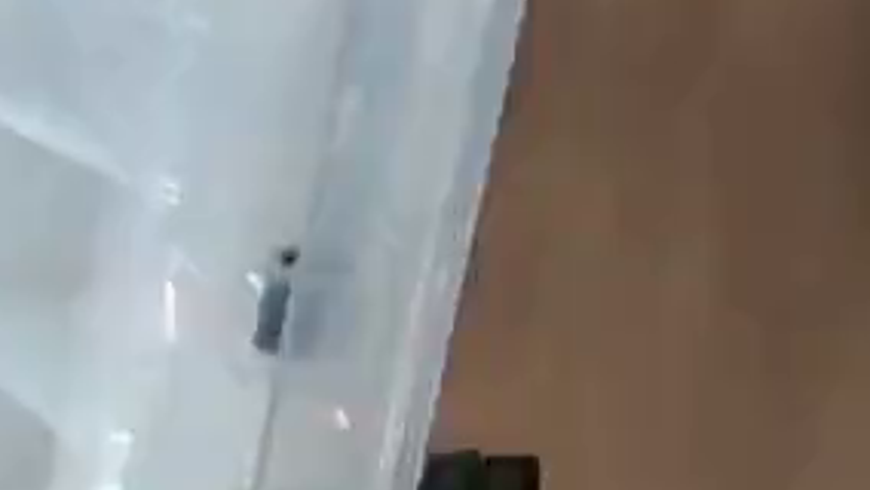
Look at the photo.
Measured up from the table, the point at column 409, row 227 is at 8cm.
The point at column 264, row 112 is 7cm above the table.
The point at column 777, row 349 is 0cm above the table.
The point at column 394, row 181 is 8cm above the table.
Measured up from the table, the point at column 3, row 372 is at 8cm.
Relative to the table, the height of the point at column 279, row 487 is 8cm.
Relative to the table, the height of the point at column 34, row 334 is 8cm.
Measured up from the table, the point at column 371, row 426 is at 8cm.
